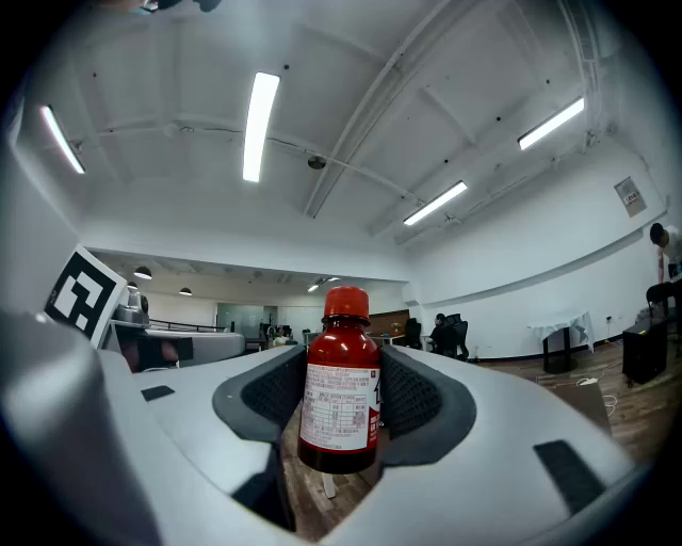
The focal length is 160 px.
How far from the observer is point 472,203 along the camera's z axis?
2.710 metres

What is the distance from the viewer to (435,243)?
12.225 ft

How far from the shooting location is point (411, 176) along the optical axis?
255.8cm

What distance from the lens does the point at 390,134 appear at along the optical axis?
186.8 centimetres

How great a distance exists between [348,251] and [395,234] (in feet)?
5.090

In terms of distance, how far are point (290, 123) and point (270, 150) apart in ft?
1.886

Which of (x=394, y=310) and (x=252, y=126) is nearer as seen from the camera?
(x=252, y=126)

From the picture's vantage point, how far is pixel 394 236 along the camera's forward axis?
432.0cm

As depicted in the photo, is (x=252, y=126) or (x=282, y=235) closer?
(x=252, y=126)

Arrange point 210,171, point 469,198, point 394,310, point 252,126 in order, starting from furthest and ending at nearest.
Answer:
point 394,310 > point 469,198 > point 210,171 > point 252,126

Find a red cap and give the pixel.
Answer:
(347, 302)

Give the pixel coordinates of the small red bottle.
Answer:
(341, 390)

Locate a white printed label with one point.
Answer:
(331, 411)

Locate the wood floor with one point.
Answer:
(320, 513)

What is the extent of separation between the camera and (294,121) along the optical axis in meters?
1.666

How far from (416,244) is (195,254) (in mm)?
4976

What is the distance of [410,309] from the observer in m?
4.234

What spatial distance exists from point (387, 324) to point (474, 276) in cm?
312.7

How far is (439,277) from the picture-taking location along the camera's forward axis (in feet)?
11.714

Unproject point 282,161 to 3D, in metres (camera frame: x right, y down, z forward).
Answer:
(-0.960, -1.723, 2.277)

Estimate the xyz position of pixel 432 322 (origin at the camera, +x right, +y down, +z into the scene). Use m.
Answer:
(2.288, 1.402, 3.690)
